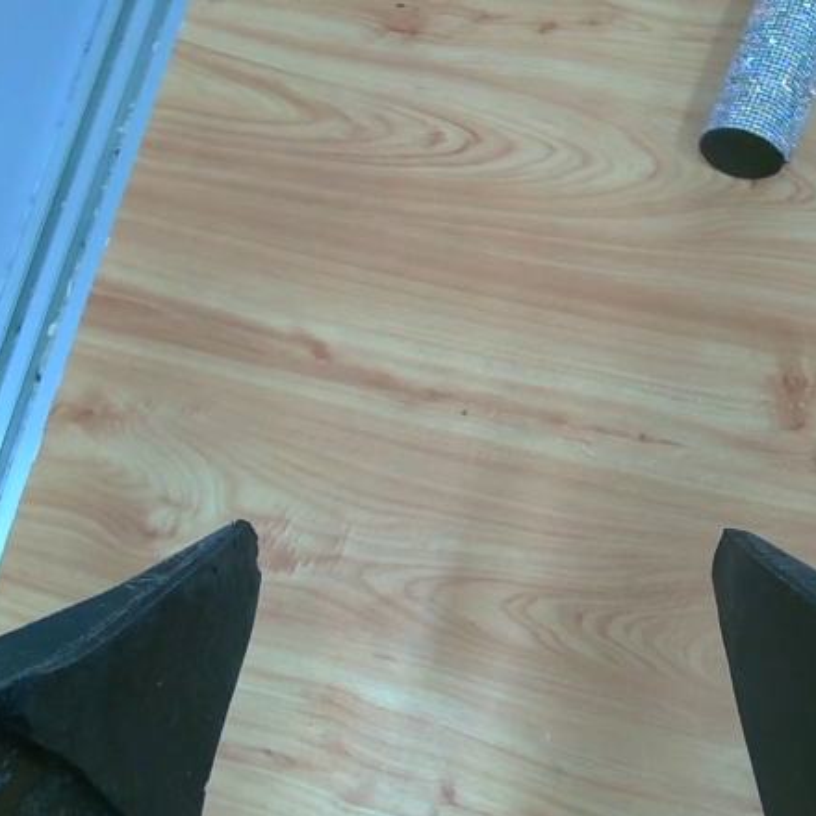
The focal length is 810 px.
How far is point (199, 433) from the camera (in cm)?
35.6
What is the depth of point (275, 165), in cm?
37.7
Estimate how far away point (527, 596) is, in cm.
33.7
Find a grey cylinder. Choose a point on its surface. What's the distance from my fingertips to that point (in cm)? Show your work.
Where the fingertips would meet: pixel (485, 547), depth ≈ 14.9 cm
Grey cylinder: pixel (765, 101), depth ≈ 33.2 cm
Ahead = object depth − fingertip depth = 33.2 − 14.9 = 18.3 cm
Right of the fingertips ≈ 11.5 cm
Down from the fingertips ≈ -16.4 cm
Straight-line distance = √(ahead² + right² + down²) = √(18.3² + 11.5² + (-16.4)²) = 27.1 cm
